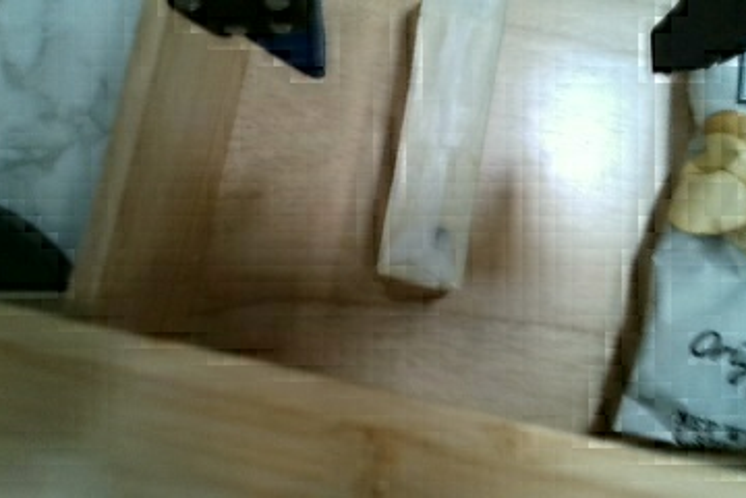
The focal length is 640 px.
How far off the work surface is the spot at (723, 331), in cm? Its height is 6.2cm.
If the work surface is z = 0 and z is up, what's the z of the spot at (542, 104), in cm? Its height is 3.0cm.
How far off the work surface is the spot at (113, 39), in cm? It's 0.0cm up.
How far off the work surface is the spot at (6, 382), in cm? Its height is 13.2cm.
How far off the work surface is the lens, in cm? It's 28.9cm up.
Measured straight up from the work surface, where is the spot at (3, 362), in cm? Its height is 13.2cm.
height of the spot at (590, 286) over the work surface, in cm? It's 3.2cm up.
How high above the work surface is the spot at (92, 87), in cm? Its height is 0.0cm.
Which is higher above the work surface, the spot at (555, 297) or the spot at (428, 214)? It's the spot at (428, 214).
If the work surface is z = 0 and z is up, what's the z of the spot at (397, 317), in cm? Its height is 3.2cm.
